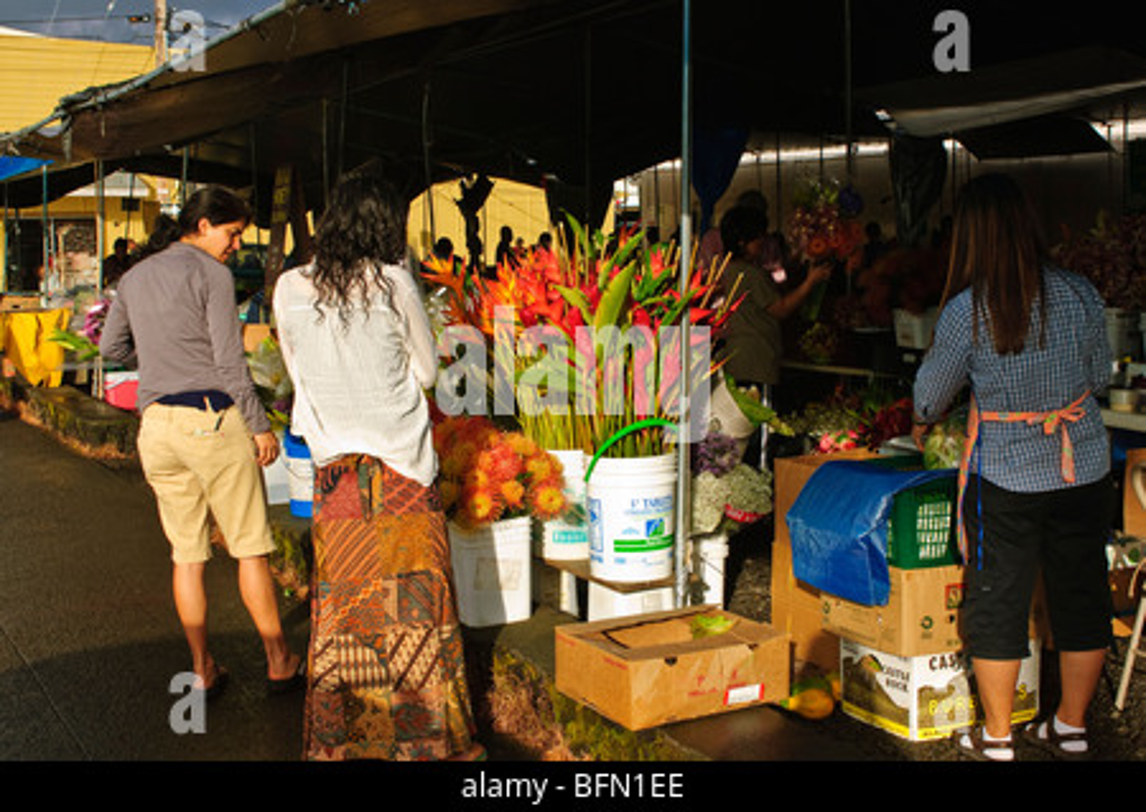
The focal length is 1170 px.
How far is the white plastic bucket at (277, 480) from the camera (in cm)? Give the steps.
Opposite edges: (279, 455), (285, 505)
Actual size ≈ 30.0 cm
Size in pixels = √((285 - 279)² + (505 - 455)²) = 50 px
Depth = focal length × actual size / size in pixels = 1170 × 30.0 / 50 = 702.0 cm
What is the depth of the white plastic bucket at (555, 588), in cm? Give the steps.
Opposite edges: (533, 558), (579, 617)
Actual size ≈ 32.6 cm
Size in pixels = √((579 - 533)² + (617 - 558)²) = 75 px
Depth = focal length × actual size / size in pixels = 1170 × 32.6 / 75 = 508.6 cm
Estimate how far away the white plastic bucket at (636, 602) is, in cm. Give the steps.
Opposite edges: (587, 602), (673, 602)
Actual size ≈ 34.0 cm
Size in pixels = 673 - 587 = 86 px
Depth = focal length × actual size / size in pixels = 1170 × 34.0 / 86 = 462.6 cm
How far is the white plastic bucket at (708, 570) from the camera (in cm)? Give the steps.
Opposite edges: (712, 534), (709, 605)
Actual size ≈ 29.8 cm
Size in pixels = √((712 - 709)² + (605 - 534)²) = 71 px
Depth = focal length × actual size / size in pixels = 1170 × 29.8 / 71 = 491.1 cm
